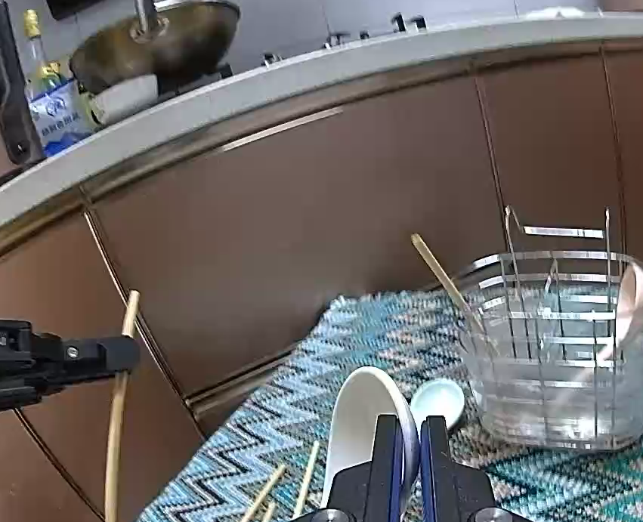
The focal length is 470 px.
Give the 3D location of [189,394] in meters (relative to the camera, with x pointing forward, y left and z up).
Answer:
(0.649, 0.200, -0.190)

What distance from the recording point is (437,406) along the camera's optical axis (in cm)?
37.8

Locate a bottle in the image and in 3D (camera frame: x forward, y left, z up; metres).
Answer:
(48, 97), at (0.740, 0.531, 0.316)

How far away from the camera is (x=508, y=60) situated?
2.078ft

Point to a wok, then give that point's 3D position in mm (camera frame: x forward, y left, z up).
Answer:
(158, 37), at (643, 269, 351)

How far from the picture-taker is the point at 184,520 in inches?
14.57

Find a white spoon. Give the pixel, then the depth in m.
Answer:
(358, 430), 0.156 m

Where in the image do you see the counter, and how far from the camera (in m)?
(369, 56), 0.578 m

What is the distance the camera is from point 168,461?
0.661m

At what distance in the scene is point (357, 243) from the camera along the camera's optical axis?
0.655 meters

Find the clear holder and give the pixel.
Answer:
(558, 354)

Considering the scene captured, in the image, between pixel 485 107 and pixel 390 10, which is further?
pixel 390 10

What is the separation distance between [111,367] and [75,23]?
1072 millimetres

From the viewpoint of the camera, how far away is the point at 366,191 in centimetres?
63.9

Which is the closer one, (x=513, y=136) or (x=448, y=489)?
(x=448, y=489)

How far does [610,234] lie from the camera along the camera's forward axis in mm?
784

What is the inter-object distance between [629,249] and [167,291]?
2.842ft

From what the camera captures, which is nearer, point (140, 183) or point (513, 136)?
point (140, 183)

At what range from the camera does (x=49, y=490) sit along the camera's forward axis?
0.612m

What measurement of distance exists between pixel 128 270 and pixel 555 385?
51.7 cm

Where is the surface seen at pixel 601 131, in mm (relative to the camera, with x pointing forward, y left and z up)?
(715, -495, 251)

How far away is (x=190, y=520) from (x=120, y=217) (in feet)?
1.215
